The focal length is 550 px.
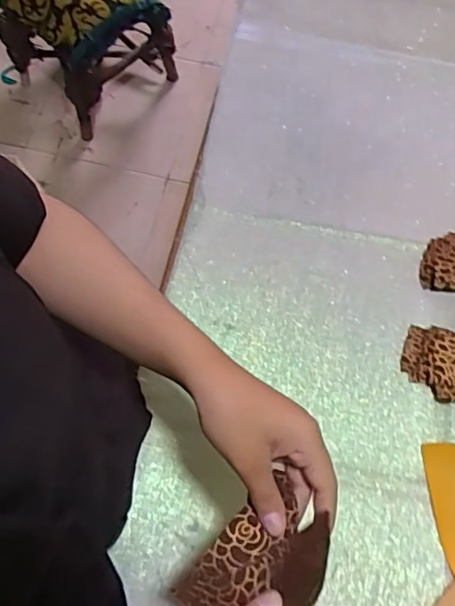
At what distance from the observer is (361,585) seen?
0.53m

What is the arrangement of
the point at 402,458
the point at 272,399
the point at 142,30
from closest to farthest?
the point at 272,399 < the point at 402,458 < the point at 142,30

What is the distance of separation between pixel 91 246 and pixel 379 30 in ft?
1.83

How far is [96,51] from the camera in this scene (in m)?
1.25

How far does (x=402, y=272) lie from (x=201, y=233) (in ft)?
0.77

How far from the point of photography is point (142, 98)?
5.294 ft

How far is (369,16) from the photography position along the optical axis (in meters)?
0.73

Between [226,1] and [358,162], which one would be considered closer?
[358,162]

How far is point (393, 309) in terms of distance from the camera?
61.0 centimetres

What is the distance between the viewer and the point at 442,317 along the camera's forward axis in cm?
60.7

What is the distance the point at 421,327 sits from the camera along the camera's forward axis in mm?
599

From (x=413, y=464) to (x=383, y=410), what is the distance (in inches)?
2.26

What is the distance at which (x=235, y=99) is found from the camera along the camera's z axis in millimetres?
698

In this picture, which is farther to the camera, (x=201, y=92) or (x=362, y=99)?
(x=201, y=92)

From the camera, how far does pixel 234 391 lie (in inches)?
14.58

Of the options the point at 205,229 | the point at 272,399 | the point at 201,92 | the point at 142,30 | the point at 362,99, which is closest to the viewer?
the point at 272,399

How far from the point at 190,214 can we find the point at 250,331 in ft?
0.51

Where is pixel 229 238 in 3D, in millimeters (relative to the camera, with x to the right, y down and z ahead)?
(2, -75, 637)

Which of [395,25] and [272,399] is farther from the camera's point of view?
[395,25]

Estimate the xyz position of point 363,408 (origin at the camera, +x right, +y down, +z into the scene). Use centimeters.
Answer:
(14.1, 10.8, 58.0)

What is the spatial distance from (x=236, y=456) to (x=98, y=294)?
0.15 m

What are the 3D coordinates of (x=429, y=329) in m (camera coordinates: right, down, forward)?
(0.217, 0.028, 0.595)

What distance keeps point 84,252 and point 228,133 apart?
34.4cm
